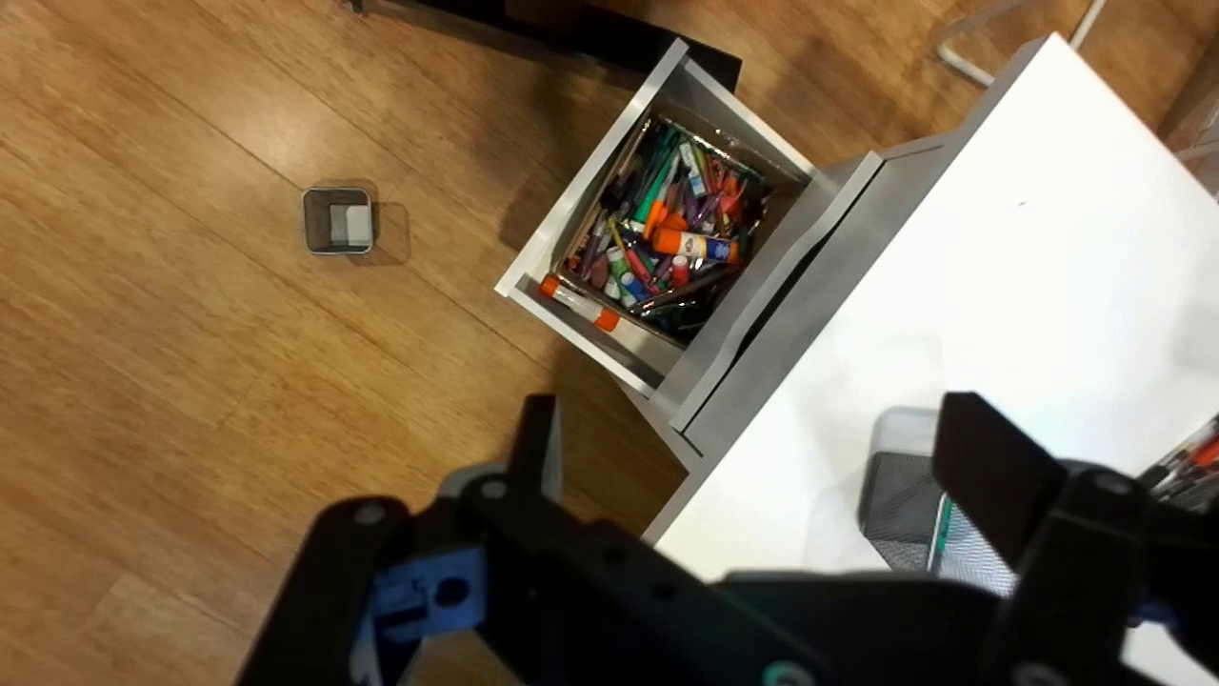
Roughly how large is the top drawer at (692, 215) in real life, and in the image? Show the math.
Actual size: about 31.1 cm
Opposite edges: (591, 355), (761, 122)
Size in pixels = sqrt((761 - 591)^2 + (355 - 122)^2) = 288 px
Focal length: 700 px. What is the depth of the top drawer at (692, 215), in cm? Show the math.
Distance = focal length * actual size / size in pixels = 700 * 31.1 / 288 = 75.6 cm
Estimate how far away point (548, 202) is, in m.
1.180
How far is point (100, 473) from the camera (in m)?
1.135
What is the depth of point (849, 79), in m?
1.221
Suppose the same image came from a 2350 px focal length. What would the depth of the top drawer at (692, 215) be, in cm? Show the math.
Distance = focal length * actual size / size in pixels = 2350 * 31.1 / 288 = 253.8 cm
